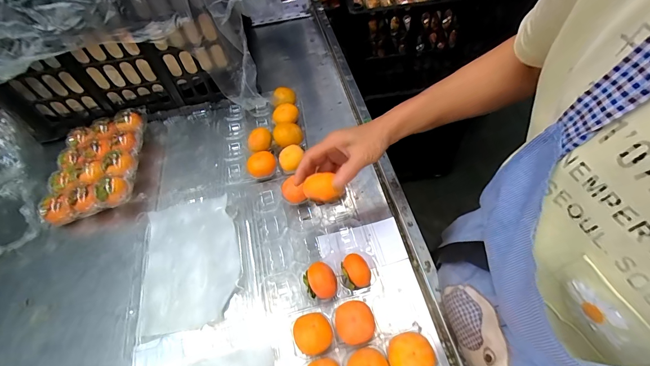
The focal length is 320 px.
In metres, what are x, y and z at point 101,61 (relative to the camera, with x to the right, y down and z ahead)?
(-0.397, -0.215, 0.566)

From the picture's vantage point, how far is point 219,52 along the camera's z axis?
59.9 cm

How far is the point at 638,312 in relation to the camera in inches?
6.98

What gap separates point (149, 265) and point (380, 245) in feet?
1.178

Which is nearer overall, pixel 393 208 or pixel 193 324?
pixel 193 324

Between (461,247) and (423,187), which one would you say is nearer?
(461,247)

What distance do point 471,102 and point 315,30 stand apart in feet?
1.821

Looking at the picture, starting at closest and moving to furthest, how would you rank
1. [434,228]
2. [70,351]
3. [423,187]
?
[70,351] → [434,228] → [423,187]

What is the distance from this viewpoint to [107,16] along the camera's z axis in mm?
476

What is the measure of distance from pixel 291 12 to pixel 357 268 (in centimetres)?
73.3

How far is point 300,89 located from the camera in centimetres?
69.8

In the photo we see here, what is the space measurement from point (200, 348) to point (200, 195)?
0.244 m

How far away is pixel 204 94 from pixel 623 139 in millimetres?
673

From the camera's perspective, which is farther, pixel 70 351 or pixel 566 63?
pixel 70 351

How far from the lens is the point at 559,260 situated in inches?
8.59

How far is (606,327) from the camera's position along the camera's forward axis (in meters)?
0.199

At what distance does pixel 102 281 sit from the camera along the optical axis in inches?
19.20

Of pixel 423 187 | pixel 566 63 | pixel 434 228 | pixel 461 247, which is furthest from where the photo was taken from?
pixel 423 187

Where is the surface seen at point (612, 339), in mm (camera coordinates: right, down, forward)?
(179, 97, 198)

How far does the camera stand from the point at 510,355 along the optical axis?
11.14 inches

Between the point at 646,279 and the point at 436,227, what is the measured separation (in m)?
1.182

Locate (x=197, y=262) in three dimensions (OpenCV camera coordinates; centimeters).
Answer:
(-19.6, 12.3, 49.3)

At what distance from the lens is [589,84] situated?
0.638 ft
